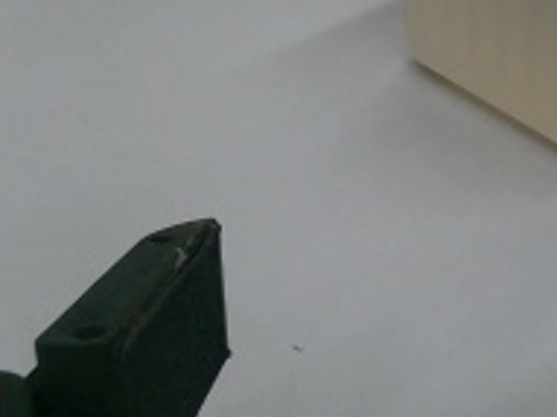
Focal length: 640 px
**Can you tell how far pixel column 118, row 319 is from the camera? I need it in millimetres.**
76

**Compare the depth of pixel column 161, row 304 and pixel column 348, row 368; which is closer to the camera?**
pixel column 161, row 304

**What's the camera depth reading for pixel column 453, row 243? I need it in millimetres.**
218

